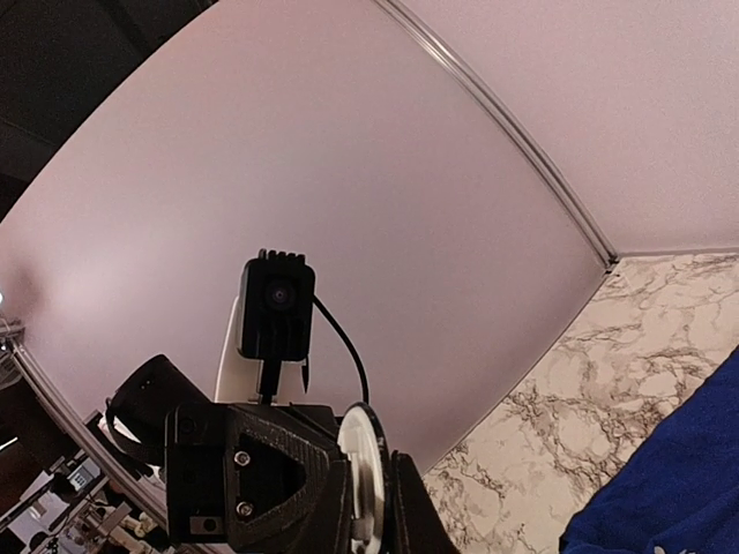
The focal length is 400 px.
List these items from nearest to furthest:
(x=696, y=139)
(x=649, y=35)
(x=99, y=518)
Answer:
(x=649, y=35), (x=696, y=139), (x=99, y=518)

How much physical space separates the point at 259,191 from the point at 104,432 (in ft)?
1.508

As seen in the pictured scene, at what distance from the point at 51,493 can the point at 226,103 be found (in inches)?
149.00

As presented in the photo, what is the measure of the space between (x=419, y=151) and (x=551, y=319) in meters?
0.415

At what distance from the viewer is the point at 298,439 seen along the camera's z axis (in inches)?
4.79

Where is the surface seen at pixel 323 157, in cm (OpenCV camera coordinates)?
(-6.4, -20.7, 68.6)

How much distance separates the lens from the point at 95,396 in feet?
2.059

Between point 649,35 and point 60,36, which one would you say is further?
point 60,36

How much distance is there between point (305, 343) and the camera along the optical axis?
19.4 centimetres

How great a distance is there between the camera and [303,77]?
2.244 feet

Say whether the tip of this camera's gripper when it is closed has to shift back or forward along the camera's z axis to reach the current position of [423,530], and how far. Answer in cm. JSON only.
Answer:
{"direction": "back", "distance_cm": 3.3}

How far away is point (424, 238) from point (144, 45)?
3.110 metres

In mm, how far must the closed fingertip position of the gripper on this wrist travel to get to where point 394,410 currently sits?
629

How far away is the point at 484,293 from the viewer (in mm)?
713

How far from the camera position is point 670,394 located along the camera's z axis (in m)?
0.350

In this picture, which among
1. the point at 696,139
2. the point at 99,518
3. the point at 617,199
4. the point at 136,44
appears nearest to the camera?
the point at 696,139

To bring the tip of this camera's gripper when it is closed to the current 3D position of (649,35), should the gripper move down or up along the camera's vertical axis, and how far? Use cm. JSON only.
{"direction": "up", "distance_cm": 34.5}

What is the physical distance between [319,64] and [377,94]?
0.416ft

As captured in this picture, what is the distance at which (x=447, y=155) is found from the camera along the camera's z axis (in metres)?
0.711

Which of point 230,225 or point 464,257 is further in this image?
point 464,257

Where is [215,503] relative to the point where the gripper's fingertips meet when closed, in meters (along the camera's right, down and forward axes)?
(-0.067, 0.053, 0.059)

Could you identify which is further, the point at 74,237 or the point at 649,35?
the point at 74,237

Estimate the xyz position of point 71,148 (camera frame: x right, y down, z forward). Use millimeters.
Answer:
(-582, -254, 630)

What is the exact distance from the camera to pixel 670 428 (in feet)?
1.009

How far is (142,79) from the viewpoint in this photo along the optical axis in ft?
2.128

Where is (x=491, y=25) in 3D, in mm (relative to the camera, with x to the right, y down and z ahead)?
(221, -418, 557)

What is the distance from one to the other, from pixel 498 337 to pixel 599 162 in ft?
1.223
